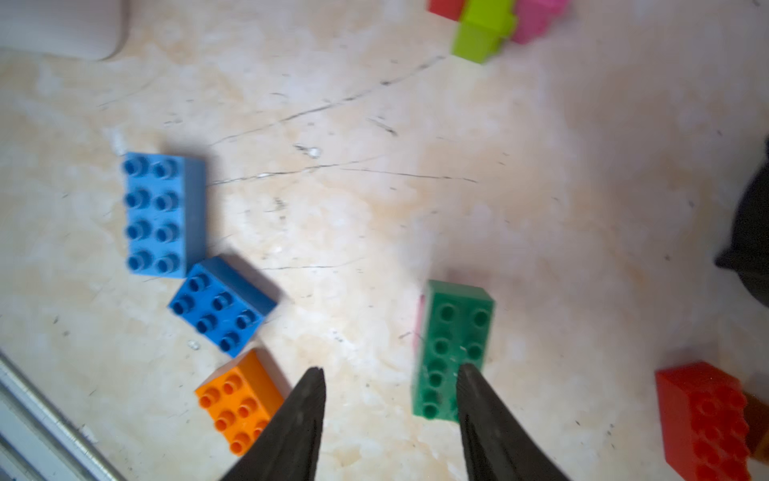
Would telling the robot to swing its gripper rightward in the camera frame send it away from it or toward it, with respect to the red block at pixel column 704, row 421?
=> toward it
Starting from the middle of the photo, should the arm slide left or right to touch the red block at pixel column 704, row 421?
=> right
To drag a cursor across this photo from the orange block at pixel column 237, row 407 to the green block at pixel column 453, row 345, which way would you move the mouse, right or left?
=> right
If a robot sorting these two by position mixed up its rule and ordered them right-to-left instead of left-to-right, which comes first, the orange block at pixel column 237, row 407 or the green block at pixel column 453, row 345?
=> the green block
